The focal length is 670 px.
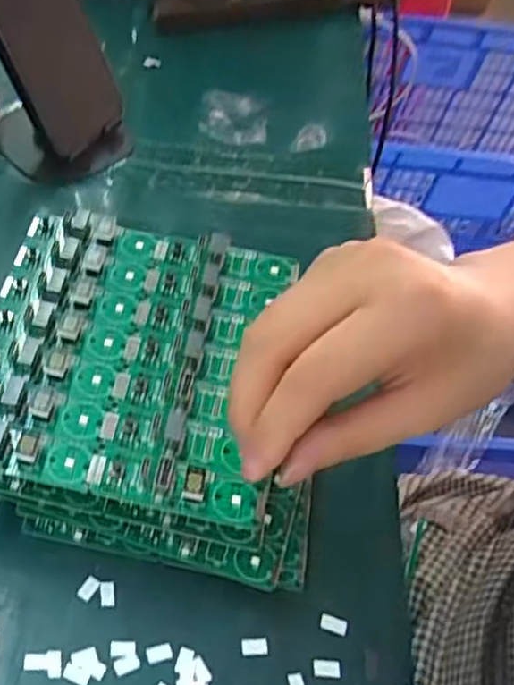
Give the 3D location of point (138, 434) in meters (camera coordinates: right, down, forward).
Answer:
(-0.051, 0.040, 0.274)

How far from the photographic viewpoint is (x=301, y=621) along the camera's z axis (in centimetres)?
30.8

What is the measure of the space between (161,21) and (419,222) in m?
0.609

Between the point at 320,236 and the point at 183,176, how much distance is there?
10.2cm

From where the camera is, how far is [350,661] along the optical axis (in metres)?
0.301

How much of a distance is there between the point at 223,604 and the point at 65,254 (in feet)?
0.603

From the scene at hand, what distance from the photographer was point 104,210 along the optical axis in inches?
17.67

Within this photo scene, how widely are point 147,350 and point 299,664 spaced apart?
6.21 inches

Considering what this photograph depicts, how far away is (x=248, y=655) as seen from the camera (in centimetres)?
29.3

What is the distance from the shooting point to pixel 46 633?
276mm

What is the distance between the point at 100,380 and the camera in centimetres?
28.8

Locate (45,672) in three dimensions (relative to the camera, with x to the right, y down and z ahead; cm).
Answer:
(-9.3, 14.6, 26.7)

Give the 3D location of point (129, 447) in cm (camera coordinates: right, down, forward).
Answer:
(-5.4, 4.5, 27.0)

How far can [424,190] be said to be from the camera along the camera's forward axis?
1.227m

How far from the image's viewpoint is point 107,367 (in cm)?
29.3

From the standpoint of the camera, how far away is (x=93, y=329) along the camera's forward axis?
30.5cm
